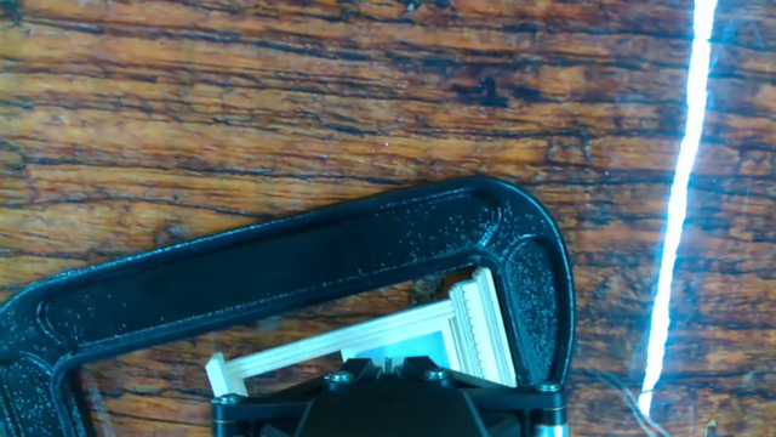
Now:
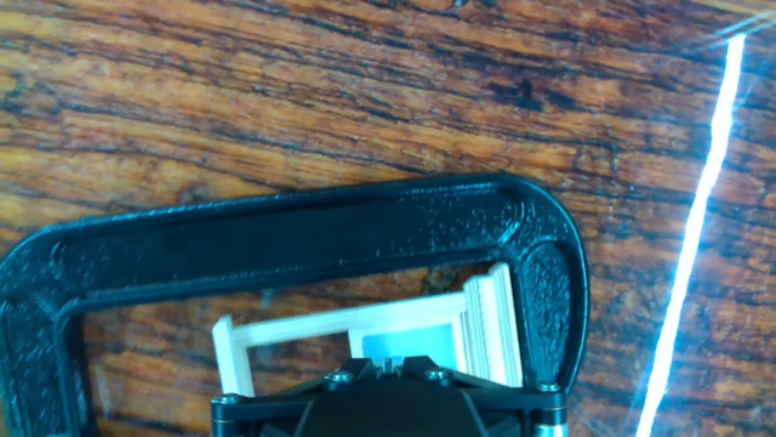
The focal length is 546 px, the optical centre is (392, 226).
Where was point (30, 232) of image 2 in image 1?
[14, 291]
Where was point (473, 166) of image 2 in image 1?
[446, 171]
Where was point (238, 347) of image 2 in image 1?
[234, 379]
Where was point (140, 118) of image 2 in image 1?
[105, 163]
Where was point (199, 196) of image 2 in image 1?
[175, 233]
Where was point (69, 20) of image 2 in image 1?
[21, 73]
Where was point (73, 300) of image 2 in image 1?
[66, 354]
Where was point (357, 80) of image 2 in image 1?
[318, 98]
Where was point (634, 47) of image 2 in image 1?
[594, 31]
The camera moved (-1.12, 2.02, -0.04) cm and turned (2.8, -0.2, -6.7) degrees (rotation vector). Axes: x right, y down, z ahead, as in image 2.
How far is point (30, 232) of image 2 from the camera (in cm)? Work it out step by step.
Same point in image 1: (14, 291)
Lens distortion: small
Corrected for the turn = (14, 291) rotated by (-2.8, 0.2, 6.7) degrees = (8, 273)
Disparity in y = 273 - 232 = 41 px
Pixels from centre = 273 - 226 = 47 px
Depth = (focal length × move down - pixels from centre × move ahead) / disparity = (546 × 2.02 - 47 × (-0.04)) / 41 = (1102.92 - (-1.88)) / 41 = 1104.8 / 41 = 26.9 cm
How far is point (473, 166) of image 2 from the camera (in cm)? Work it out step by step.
Same point in image 1: (446, 171)
Lens distortion: small
Corrected for the turn = (446, 171) rotated by (-2.8, 0.2, 6.7) degrees = (452, 205)
Disparity in y = 205 - 166 = 39 px
Pixels from centre = 205 - 226 = -21 px
Depth = (focal length × move down - pixels from centre × move ahead) / disparity = (546 × 2.02 - (-21) × (-0.04)) / 39 = (1102.92 - 0.84) / 39 = 1102.08 / 39 = 28.3 cm
